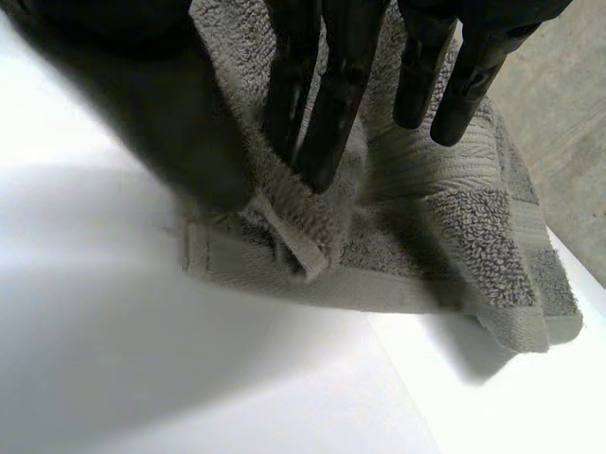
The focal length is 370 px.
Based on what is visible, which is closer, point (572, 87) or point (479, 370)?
point (479, 370)

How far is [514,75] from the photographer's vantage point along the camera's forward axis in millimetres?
616

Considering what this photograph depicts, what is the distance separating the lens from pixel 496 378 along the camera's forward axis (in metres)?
0.281

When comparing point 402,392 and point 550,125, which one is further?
point 550,125

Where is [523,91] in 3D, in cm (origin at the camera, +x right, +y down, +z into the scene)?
(36.6, -21.8, 60.6)

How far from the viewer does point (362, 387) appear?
8.63 inches

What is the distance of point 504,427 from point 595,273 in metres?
0.403

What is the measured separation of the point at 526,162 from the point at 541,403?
1.424ft

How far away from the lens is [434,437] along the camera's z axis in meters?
0.223

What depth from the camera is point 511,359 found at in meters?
0.302

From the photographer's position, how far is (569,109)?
0.560m

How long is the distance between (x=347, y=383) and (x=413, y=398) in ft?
0.163

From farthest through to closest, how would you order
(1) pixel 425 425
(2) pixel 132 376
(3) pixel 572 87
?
(3) pixel 572 87 > (1) pixel 425 425 > (2) pixel 132 376

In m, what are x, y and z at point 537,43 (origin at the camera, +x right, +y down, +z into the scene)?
(0.382, -0.290, 0.593)

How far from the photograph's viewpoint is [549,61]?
0.581 m

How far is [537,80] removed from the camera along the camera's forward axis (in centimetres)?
59.2

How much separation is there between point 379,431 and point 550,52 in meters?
0.640

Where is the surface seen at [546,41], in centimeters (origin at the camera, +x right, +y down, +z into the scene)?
(39.1, -28.9, 58.4)

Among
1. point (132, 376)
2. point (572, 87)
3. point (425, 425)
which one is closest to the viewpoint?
point (132, 376)

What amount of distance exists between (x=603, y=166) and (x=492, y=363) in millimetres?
419

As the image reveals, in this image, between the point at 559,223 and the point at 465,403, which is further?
the point at 559,223

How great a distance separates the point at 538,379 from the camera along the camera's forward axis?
11.90 inches

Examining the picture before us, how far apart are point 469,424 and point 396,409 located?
0.060 m
